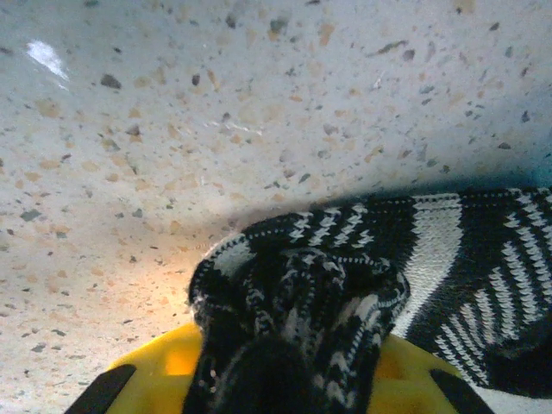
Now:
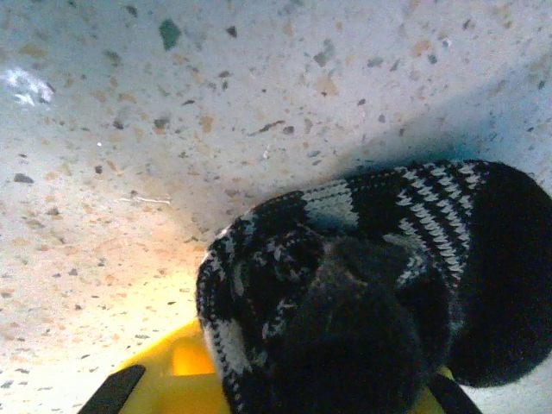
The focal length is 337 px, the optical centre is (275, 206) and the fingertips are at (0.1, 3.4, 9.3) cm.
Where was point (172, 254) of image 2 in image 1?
[247, 201]
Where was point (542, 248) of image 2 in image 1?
out of view
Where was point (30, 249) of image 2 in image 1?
[98, 178]
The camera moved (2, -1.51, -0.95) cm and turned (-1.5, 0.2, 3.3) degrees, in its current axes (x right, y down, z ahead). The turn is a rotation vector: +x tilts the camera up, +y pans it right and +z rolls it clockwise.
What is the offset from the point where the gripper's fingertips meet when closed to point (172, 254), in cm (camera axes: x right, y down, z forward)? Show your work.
Same point in image 1: (247, 201)
Lens distortion: small
Corrected for the turn = (247, 201) rotated by (1.5, -0.2, -3.3) degrees = (245, 194)
Parallax in x = 245 - 172 = 73 px
Pixels from centre = 245 - 275 = -30 px
Depth = (focal length * move right - pixels from centre * move ahead) / parallax = (337 * 2 - (-30) * (-0.95)) / 73 = (674 - 28.5) / 73 = 645.5 / 73 = 8.8 cm
Right of the camera = (x - centre x) * depth / focal length = (172 - 275) * 8.8 / 337 = -2.7 cm
Down from the camera = (y - centre y) * depth / focal length = (254 - 206) * 8.8 / 337 = 1.3 cm
From the fingertips = (right, down, depth) - fingertips = (-2.7, 1.3, 8.8) - (0.1, 3.4, 9.3) = (-2.8, -2.1, -0.5) cm
Between the fingers? no
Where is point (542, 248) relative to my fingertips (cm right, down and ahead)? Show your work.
Same point in image 1: out of view, so can't triangulate
Estimated depth ~ 8.3 cm
Right of the camera = (x - centre x) * depth / focal length = (542 - 275) * 8.3 / 337 = 6.6 cm
Down from the camera = (y - centre y) * depth / focal length = (248 - 206) * 8.3 / 337 = 1.0 cm
From the fingertips = (right, down, depth) - fingertips = (6.6, 1.0, 8.3) - (0.1, 3.4, 9.3) = (6.5, -2.4, -1.0) cm
Between the fingers? no
